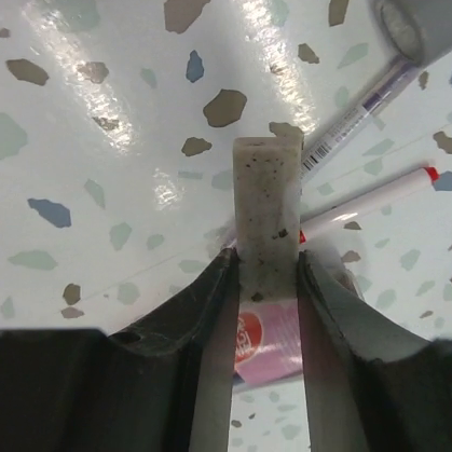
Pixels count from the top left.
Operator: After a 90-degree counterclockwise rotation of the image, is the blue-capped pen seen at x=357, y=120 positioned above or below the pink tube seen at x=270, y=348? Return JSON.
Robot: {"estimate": "above"}
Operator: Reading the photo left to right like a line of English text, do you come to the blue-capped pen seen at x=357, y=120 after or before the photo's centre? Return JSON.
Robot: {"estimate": "after"}
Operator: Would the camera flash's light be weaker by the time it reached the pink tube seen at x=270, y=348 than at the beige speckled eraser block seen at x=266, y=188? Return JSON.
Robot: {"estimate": "yes"}
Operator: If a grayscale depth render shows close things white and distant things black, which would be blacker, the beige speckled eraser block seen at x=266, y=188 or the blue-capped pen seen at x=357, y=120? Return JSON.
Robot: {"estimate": "the blue-capped pen"}
